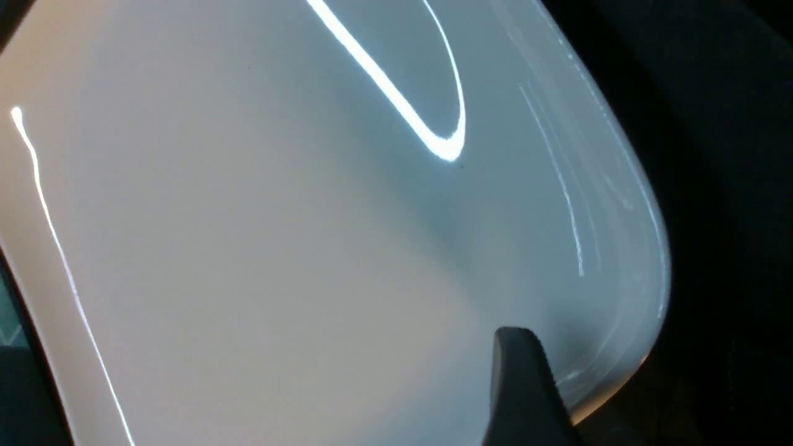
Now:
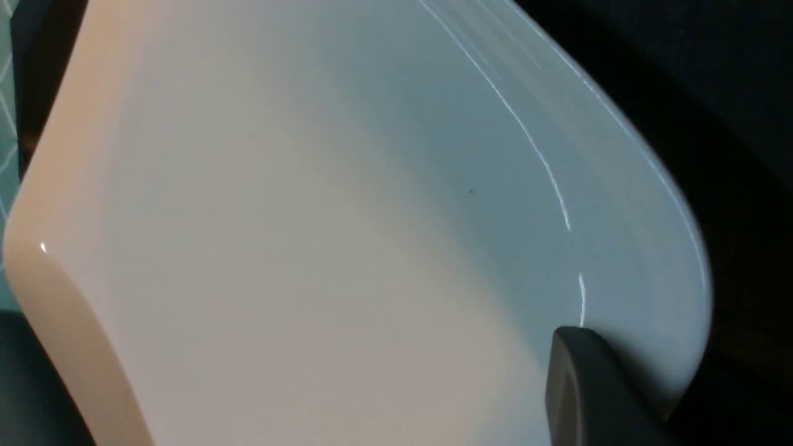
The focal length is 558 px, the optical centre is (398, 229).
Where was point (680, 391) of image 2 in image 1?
on the gripper
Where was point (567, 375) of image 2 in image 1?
on the gripper
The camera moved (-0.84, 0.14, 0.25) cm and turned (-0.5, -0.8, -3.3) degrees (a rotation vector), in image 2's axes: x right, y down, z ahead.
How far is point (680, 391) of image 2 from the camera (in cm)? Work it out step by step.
Same point in image 1: it moves with the camera, so can't triangulate
Depth ≈ 9.5 cm
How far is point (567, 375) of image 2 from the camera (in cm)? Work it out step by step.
Same point in image 1: it moves with the camera, so can't triangulate
Depth ≈ 10.3 cm
